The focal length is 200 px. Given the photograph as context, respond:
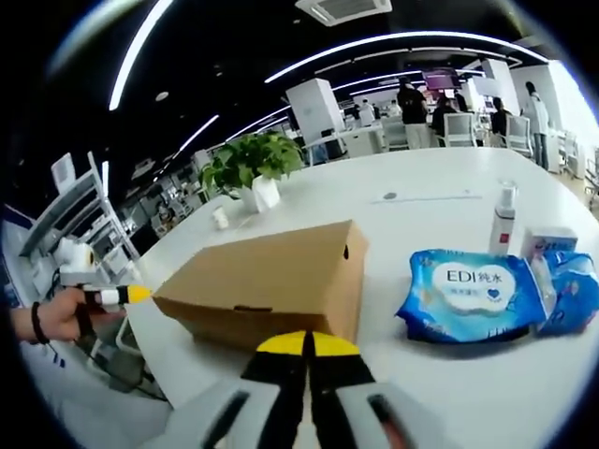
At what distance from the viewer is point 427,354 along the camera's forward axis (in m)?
0.150

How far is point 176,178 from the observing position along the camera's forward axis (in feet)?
17.010

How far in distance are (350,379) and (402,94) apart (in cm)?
300.2

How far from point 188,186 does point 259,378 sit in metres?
6.591

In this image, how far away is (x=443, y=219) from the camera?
12.43 inches

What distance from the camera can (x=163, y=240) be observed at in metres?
1.123

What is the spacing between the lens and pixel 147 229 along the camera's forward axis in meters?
2.011

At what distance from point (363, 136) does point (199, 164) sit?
16.481 feet

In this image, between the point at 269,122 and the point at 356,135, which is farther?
the point at 269,122

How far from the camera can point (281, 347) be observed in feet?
0.303

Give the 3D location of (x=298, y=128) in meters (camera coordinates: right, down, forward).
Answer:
(-0.307, -3.472, 5.402)

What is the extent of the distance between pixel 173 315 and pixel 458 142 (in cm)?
289.7

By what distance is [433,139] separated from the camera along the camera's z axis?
6.676 ft

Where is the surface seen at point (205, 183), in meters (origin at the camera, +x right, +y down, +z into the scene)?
(-0.361, -0.201, 0.608)

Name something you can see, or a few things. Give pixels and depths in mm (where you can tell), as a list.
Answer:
- box (271, 281): 166 mm
- blue wet-wipe pack (468, 294): 146 mm
- crumpled blue packet (572, 290)
- clear pump bottle (502, 220)

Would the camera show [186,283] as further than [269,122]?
No

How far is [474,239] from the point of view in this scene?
0.240m

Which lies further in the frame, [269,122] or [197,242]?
[269,122]
